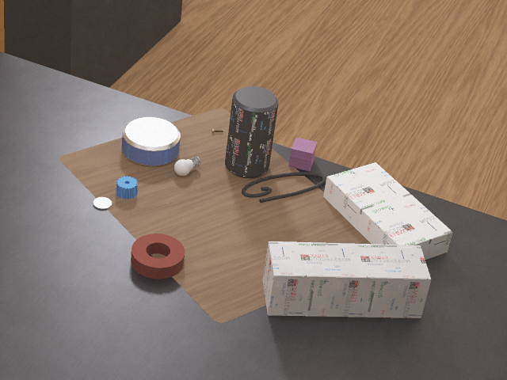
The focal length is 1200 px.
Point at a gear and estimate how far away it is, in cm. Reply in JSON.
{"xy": [127, 188], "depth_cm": 167.3}
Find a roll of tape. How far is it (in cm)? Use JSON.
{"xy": [158, 264], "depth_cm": 155.0}
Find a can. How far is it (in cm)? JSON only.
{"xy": [150, 142], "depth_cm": 174.1}
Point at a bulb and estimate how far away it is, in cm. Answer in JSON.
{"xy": [186, 165], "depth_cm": 172.9}
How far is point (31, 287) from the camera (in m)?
1.517
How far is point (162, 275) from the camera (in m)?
1.555
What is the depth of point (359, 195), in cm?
168.8
